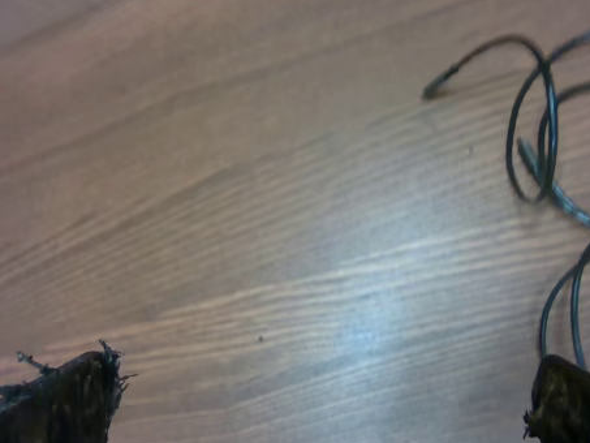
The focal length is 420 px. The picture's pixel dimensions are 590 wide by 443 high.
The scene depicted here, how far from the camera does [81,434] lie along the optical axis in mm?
86

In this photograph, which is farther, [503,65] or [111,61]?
[111,61]

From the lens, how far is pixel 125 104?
0.470 metres

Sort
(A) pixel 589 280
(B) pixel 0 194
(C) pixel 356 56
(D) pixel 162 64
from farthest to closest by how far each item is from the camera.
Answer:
1. (B) pixel 0 194
2. (D) pixel 162 64
3. (C) pixel 356 56
4. (A) pixel 589 280

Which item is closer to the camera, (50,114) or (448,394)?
(448,394)

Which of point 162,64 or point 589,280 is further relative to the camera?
point 162,64

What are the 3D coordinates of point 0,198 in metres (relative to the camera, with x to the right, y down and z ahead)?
(-0.327, -0.025, 0.497)

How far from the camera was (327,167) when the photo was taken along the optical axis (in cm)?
37.7

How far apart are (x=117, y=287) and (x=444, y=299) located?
0.995 feet

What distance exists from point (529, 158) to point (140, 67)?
1.329 feet

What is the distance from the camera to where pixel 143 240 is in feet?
1.389

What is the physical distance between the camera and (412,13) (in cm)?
38.4

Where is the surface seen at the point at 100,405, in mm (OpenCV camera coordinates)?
(-40, 39, 91)

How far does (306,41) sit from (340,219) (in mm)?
185

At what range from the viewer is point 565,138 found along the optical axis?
1.037 ft

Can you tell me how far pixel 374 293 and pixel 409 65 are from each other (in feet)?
0.675

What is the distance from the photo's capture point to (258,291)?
1.224 ft

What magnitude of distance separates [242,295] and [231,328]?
0.101 feet

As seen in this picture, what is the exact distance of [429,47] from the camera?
1.217ft

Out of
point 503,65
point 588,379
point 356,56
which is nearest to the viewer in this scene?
point 588,379

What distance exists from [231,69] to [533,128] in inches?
11.44

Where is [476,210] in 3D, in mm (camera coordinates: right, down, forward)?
(145, -9, 327)

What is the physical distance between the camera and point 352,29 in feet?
1.314
